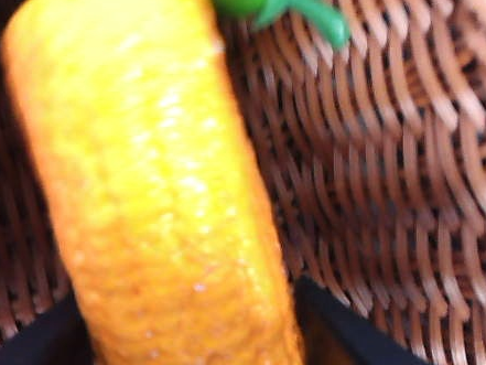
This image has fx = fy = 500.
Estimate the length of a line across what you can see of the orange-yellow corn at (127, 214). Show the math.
True span: about 4.2 cm
Opposite edges: (55, 236), (261, 176)
Span in pixels = sqrt((261 - 55)^2 + (236 - 176)^2) = 215 px
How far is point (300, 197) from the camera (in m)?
0.141
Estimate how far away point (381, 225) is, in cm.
12.3
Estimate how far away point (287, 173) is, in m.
0.141
